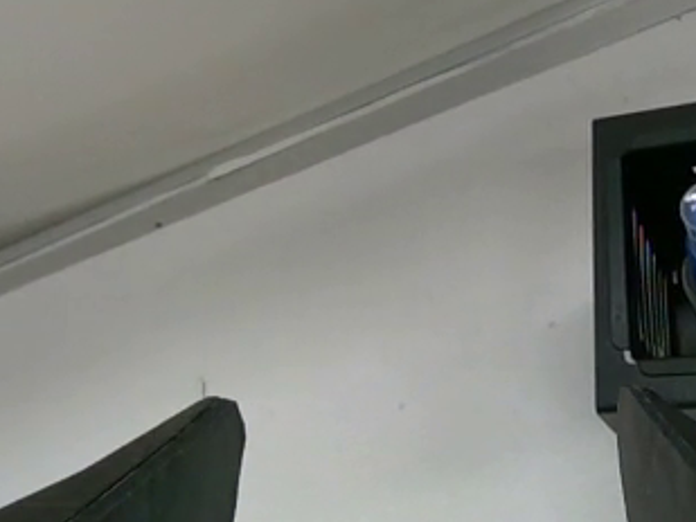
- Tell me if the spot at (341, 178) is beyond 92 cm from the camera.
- no
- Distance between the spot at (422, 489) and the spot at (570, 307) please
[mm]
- approx. 113 mm
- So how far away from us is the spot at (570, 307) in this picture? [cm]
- approx. 42.2 cm
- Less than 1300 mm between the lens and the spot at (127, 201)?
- yes
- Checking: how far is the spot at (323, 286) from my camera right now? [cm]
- approx. 49.7 cm
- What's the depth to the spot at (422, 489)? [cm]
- approx. 42.3 cm
